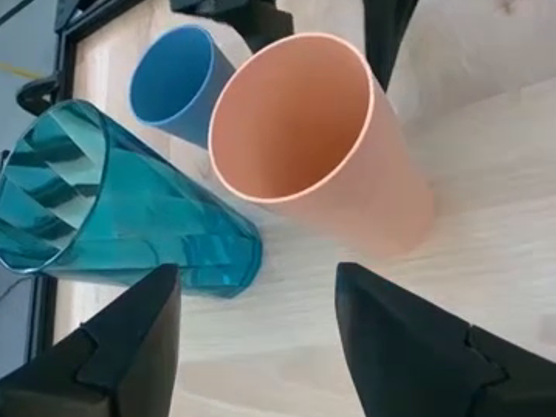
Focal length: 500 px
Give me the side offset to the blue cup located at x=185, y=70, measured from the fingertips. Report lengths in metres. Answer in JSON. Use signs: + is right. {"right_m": -0.035}
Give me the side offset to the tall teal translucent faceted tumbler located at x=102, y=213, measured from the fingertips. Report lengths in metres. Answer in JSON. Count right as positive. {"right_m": -0.060}
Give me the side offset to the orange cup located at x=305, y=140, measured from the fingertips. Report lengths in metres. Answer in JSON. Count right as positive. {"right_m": 0.035}
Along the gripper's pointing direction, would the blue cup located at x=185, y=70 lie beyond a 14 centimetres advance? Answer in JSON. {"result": true}
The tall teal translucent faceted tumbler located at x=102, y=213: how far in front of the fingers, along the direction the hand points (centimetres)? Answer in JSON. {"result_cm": 11.2}
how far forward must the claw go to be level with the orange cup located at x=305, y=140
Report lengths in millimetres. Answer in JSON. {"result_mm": 151}
